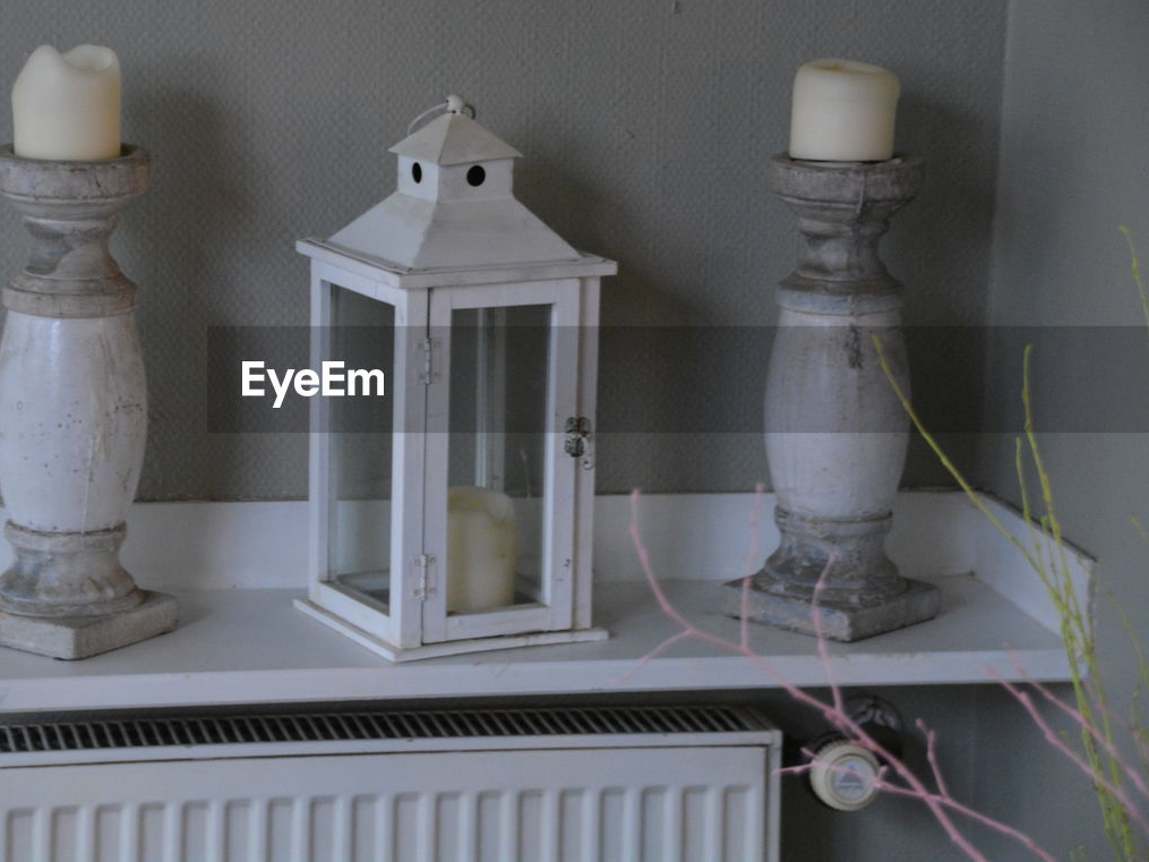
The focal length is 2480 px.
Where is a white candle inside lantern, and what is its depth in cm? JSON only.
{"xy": [480, 548], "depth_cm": 177.4}
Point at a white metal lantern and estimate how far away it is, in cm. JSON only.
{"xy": [454, 410], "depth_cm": 174.3}
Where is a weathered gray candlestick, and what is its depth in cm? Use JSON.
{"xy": [70, 418], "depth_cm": 173.1}
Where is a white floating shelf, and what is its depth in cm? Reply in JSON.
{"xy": [329, 665], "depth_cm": 175.4}
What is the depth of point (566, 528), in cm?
178.4
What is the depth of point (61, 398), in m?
1.727
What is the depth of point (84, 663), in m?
1.749
